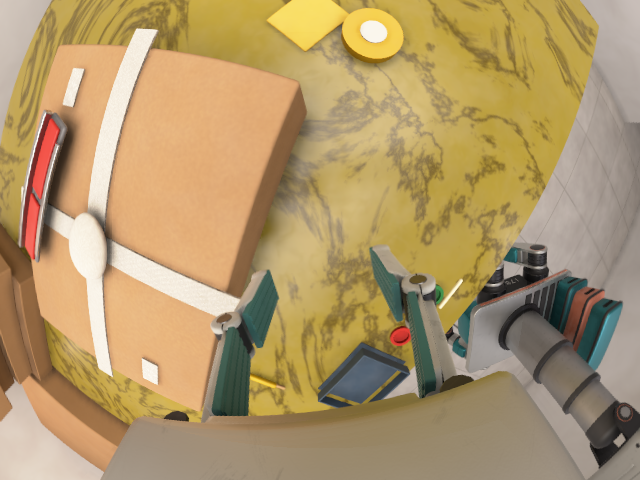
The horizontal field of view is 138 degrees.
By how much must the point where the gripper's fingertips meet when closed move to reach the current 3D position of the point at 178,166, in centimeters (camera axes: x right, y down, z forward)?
(-14.0, -10.1, 5.8)

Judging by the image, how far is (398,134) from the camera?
1.211ft

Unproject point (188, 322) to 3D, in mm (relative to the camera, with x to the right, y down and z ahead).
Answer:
(-158, 99, 281)

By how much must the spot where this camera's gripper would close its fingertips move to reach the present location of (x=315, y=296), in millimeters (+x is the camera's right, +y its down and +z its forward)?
(-9, 68, 279)

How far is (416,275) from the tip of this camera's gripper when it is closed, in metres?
0.07

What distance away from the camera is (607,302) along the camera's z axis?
452 millimetres

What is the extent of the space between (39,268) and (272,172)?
43.7 centimetres

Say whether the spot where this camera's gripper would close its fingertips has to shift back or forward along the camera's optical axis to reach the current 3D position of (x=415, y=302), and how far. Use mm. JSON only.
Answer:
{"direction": "back", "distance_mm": 64}

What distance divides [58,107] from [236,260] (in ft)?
1.09

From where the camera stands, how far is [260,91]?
8.23 inches

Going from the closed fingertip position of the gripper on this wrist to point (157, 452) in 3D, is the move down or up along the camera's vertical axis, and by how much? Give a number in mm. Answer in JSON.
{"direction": "down", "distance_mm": 18}

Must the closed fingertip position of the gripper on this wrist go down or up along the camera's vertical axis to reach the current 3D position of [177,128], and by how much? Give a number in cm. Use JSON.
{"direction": "up", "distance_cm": 13.7}

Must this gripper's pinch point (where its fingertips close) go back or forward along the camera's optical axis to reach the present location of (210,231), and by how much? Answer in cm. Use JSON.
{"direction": "forward", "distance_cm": 7.8}

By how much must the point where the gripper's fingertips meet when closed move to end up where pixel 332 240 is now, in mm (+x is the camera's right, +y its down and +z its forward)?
(18, -28, 249)

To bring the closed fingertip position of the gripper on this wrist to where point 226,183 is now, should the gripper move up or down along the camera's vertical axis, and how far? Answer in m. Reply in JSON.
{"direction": "up", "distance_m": 0.082}

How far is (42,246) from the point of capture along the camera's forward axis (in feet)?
0.83

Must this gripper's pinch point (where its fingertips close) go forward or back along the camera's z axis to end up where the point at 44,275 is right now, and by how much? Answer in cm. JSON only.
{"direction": "forward", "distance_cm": 9.7}

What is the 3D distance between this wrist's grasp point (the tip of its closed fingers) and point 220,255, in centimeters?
13.4

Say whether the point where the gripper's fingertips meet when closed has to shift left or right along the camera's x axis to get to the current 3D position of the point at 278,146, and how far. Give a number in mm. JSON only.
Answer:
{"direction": "left", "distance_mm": 43}

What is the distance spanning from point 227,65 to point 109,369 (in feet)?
1.59
